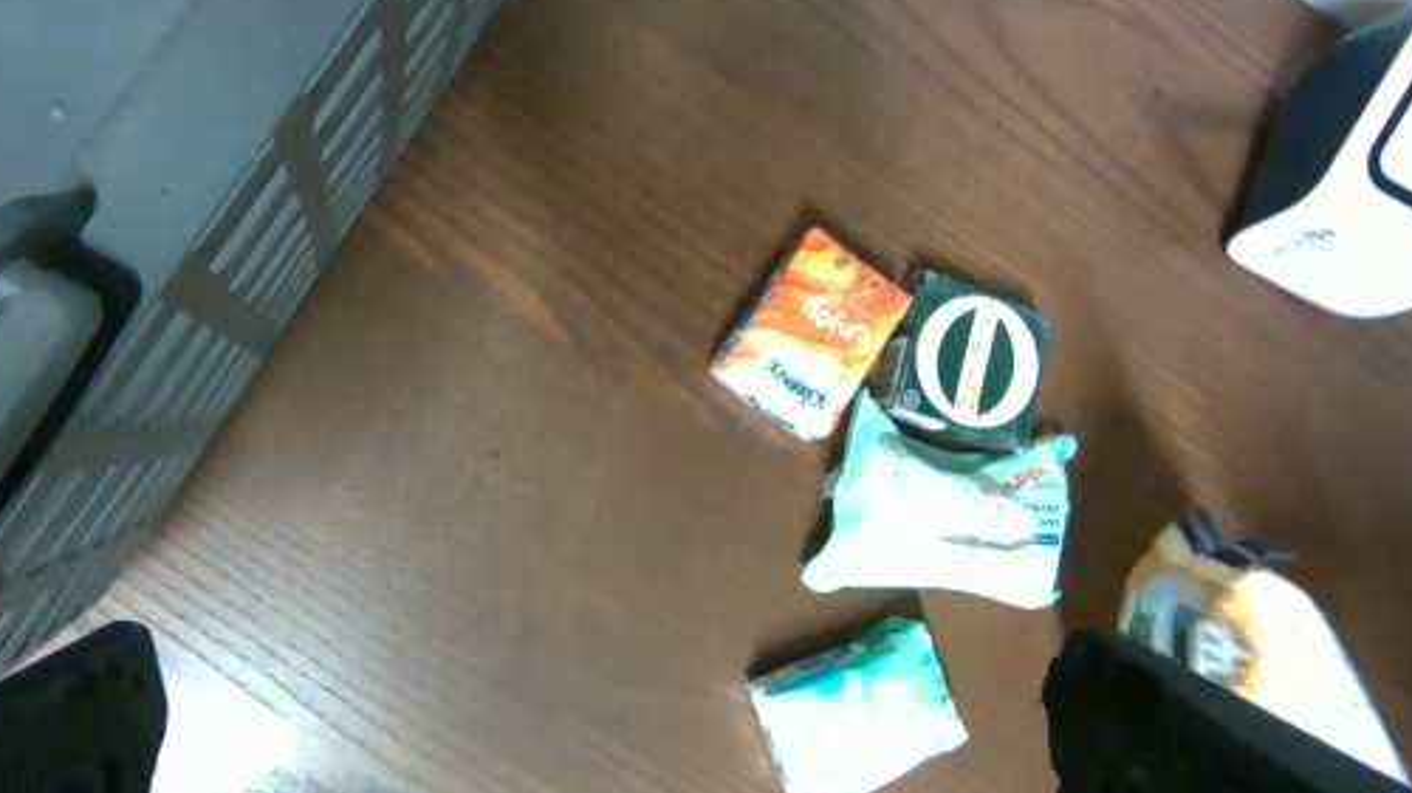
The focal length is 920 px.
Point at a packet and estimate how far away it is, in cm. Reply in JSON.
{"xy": [950, 517], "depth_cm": 36.5}
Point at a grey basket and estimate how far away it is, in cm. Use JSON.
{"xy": [241, 131], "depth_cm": 10.9}
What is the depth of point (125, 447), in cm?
20.4
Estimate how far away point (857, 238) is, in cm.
41.2
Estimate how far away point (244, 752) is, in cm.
34.4
